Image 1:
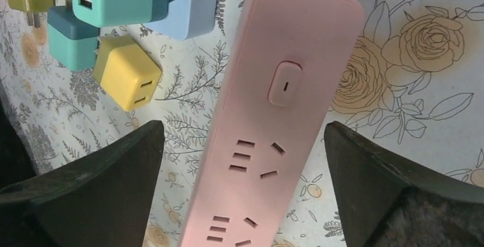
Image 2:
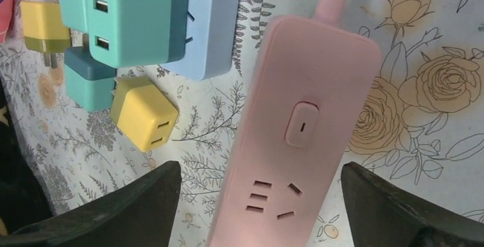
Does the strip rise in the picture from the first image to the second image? no
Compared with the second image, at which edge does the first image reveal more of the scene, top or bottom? bottom
